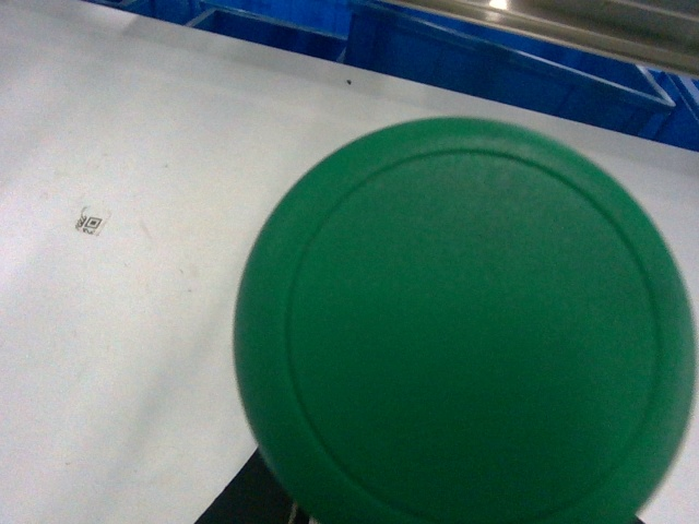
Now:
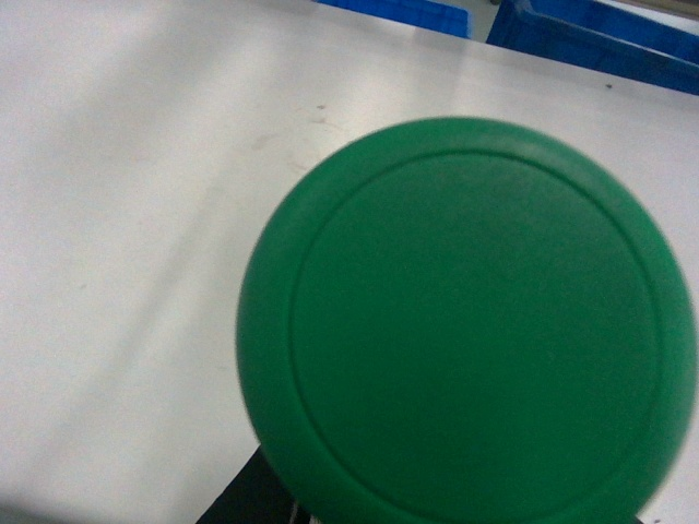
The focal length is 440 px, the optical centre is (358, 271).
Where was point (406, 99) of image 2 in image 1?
[116, 89]
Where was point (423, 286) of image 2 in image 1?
moved
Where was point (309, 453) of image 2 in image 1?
on the gripper
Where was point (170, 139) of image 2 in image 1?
out of view
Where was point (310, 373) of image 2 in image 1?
on the gripper
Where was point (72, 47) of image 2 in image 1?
out of view
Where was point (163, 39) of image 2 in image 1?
out of view
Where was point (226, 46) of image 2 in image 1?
out of view
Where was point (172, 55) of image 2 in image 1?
out of view
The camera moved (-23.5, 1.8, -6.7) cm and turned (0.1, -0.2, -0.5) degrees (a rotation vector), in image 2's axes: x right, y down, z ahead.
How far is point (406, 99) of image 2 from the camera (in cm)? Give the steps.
Same point in image 1: (116, 89)
Lens distortion: small
With the camera's turn undone = (116, 89) rotated by (-0.1, 0.2, 0.5) degrees = (120, 88)
Disparity in x = 120 - 406 = -286 px
Pixels from centre = 120 - 358 = -238 px
Depth = (focal length * move right - pixels from centre * move ahead) / disparity = (440 * (-23.5) - (-238) * (-6.7)) / (-286) = (-10340 - 1594.6) / (-286) = -11934.6 / (-286) = 41.7 cm
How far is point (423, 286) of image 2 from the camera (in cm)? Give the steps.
Same point in image 1: it moved, so can't triangulate
Depth ~ 6.4 cm
